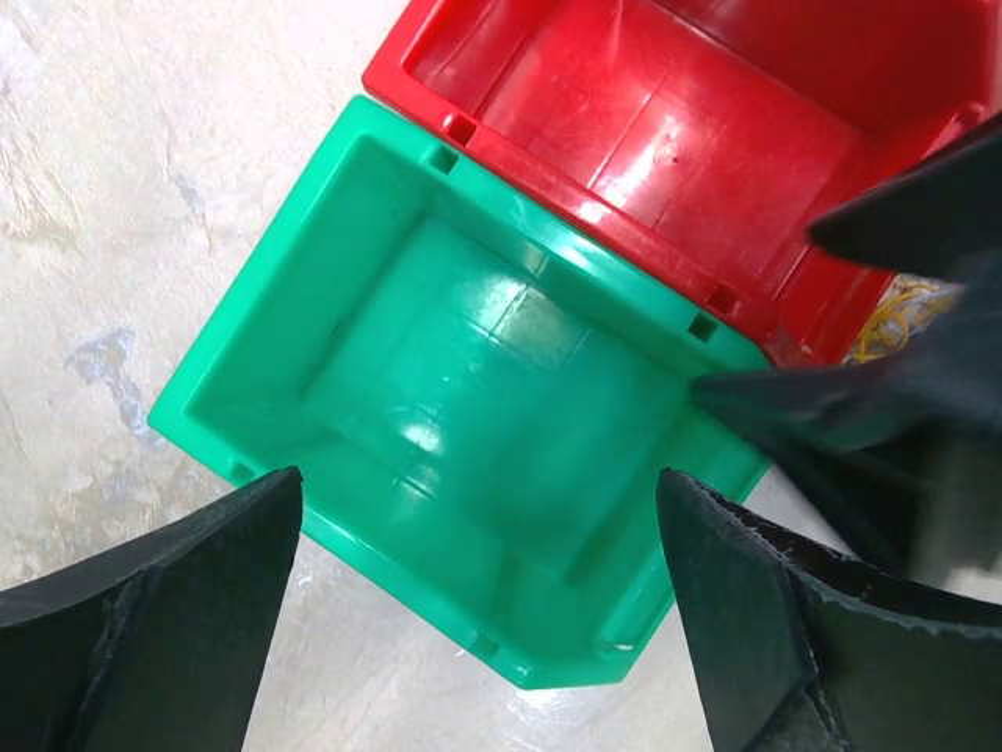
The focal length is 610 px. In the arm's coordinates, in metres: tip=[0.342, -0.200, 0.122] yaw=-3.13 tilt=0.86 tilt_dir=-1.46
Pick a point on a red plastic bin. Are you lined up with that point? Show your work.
Red plastic bin: pixel (686, 129)
Where the gripper would land if lowered vertically: (516, 444)
Gap right in the picture ~ 0.069 m
Gap up in the picture ~ 0.129 m
Picture right, in the arm's axes = (cos(yaw), sin(yaw)) = (cos(-3.13), sin(-3.13)) = (-1.000, -0.012)
Picture up, in the arm's axes = (-sin(yaw), cos(yaw)) = (0.012, -1.000)
Move = gap right * picture right + gap up * picture up = 0.069 * (-1.000, -0.012) + 0.129 * (0.012, -1.000) = (-0.067, -0.130) m
Goal = tip + move = (0.342, -0.200) + (-0.067, -0.130) = (0.275, -0.330) m
Distance to move = sqrt((-0.067)**2 + (-0.130)**2) = 0.146 m
Lined up (within 0.02 m)? 0.146 >= 0.02, so no
